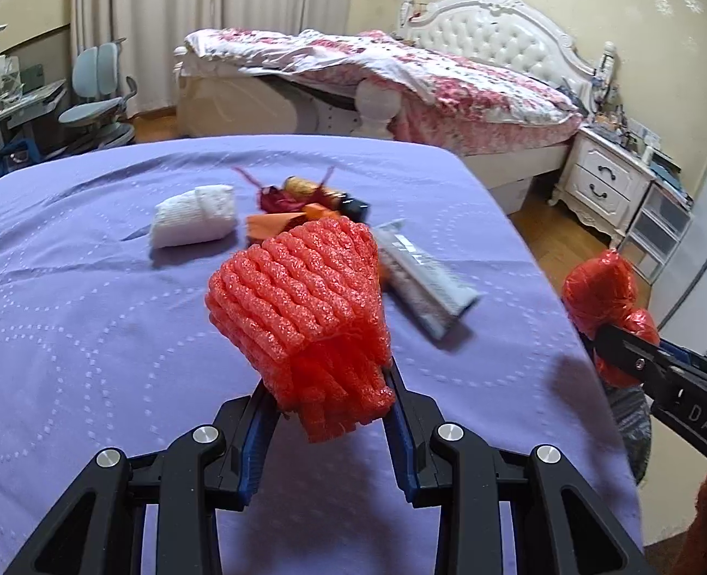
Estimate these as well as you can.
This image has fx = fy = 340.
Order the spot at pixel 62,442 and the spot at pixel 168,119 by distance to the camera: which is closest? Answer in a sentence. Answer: The spot at pixel 62,442 is closer to the camera.
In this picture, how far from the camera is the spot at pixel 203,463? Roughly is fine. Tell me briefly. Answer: Approximately 6 centimetres.
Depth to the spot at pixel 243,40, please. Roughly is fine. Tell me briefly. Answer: About 132 centimetres.
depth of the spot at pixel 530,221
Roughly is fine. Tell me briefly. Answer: Roughly 157 centimetres from the viewpoint.
